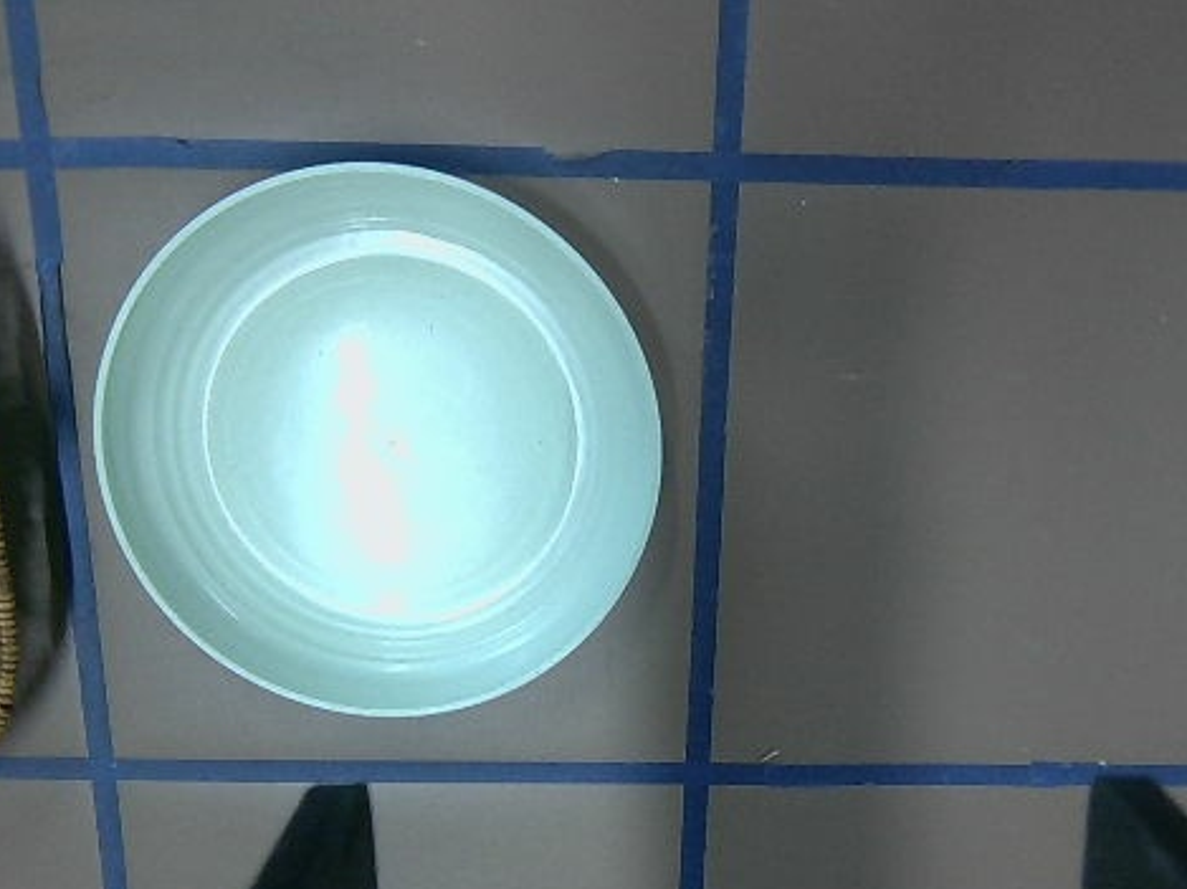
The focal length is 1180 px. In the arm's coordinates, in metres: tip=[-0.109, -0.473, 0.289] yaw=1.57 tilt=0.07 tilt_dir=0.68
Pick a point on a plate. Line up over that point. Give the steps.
Plate: at (378, 426)
Going straight down, the gripper lands at: (657, 430)
Offset right in the picture ~ -0.101 m
Offset up in the picture ~ 0.002 m
Picture right, in the arm's axes = (cos(yaw), sin(yaw)) = (cos(1.57), sin(1.57)) = (0.001, 1.000)
Picture up, in the arm's axes = (-sin(yaw), cos(yaw)) = (-1.000, 0.001)
Move = offset right * picture right + offset up * picture up = -0.101 * (0.001, 1.000) + 0.002 * (-1.000, 0.001) = (-0.002, -0.101) m
New position = tip + move = (-0.109, -0.473) + (-0.002, -0.101) = (-0.111, -0.574) m
Distance to move = sqrt((-0.002)**2 + (-0.101)**2) = 0.101 m
Lined up already (within 0.02 m)? 0.101 >= 0.02, so no
